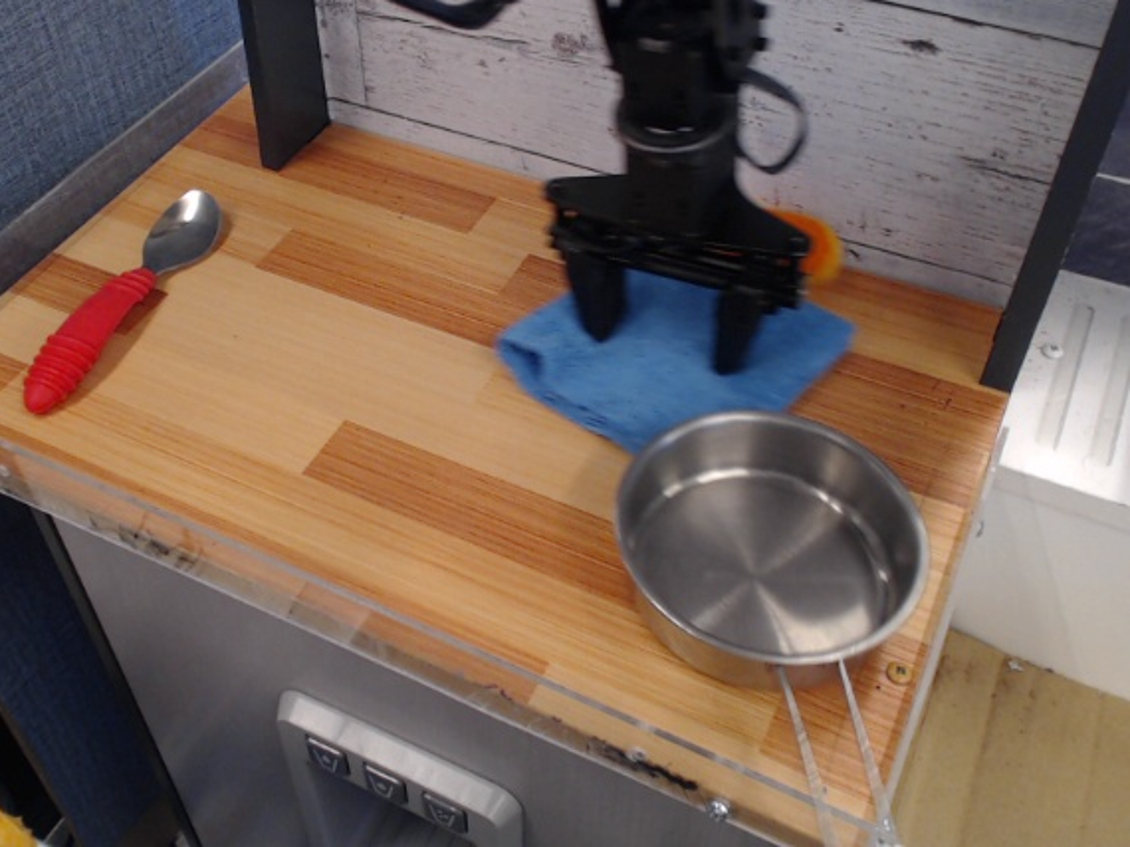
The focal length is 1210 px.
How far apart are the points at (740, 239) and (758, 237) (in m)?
0.006
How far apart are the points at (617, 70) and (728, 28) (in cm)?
4.1
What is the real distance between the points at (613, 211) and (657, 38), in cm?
8.2
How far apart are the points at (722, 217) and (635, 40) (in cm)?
8.2
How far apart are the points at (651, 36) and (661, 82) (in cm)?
1.6
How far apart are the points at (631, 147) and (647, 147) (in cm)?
0.7
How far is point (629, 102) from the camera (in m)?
0.405
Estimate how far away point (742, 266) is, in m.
0.446
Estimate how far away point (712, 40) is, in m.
0.375
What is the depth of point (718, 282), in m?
0.451
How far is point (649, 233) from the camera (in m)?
0.439
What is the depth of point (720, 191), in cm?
44.2
